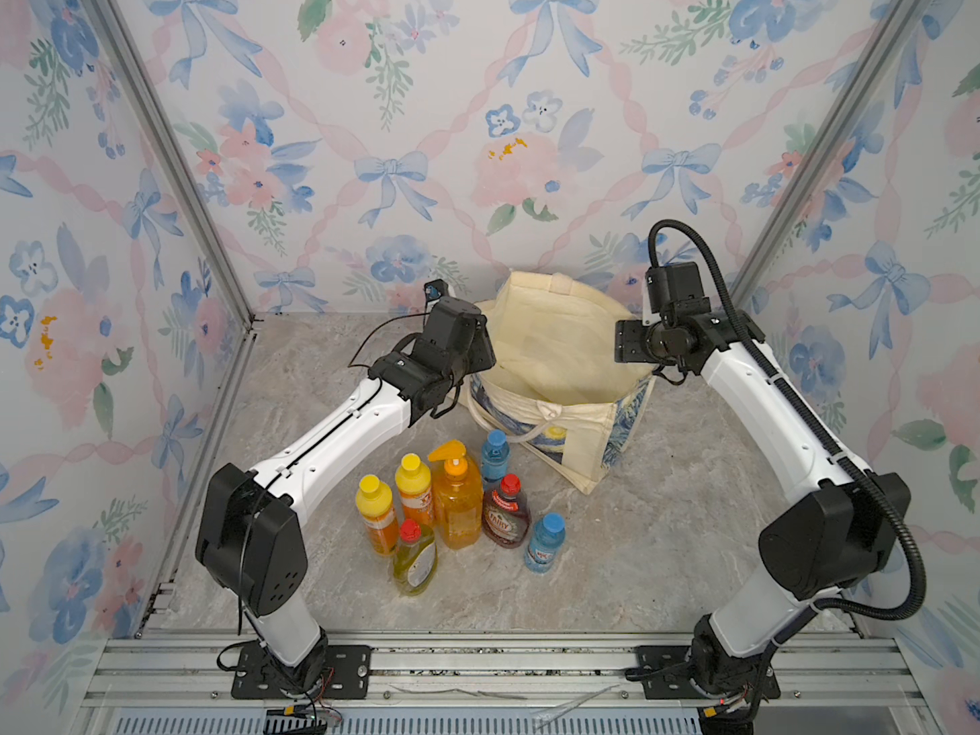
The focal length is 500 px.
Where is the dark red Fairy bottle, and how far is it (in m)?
(506, 518), 0.803 m
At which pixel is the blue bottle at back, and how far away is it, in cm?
(495, 456), 85.9 cm
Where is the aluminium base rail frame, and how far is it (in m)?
(867, 675), 0.775 m
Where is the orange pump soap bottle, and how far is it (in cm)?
(458, 489), 79.1 cm
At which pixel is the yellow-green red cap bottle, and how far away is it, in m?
(416, 560), 0.750 m
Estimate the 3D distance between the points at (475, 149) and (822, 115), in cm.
61.9
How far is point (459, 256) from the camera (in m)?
1.14
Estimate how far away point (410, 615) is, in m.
0.82
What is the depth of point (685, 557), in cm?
87.2
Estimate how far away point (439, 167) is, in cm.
98.3
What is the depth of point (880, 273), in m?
0.82
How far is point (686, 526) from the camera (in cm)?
91.1
